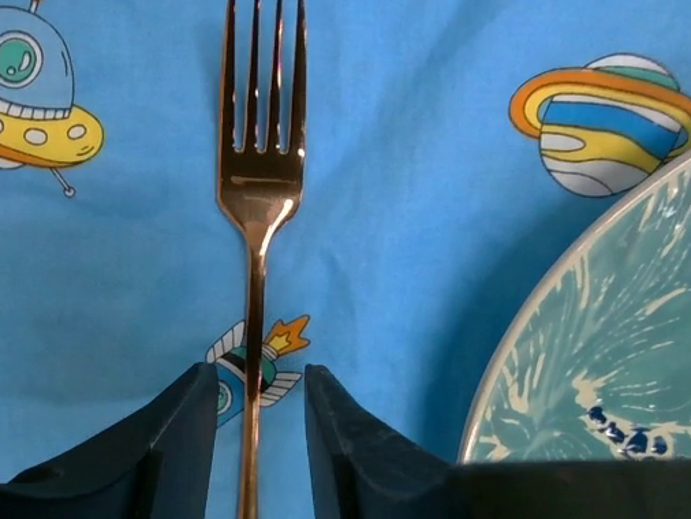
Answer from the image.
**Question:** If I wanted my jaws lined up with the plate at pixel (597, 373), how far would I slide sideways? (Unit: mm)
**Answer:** Right by 98 millimeters

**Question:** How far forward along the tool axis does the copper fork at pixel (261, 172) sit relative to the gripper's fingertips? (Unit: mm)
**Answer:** 39 millimeters

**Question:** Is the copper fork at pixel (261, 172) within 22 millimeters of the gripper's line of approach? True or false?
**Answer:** False

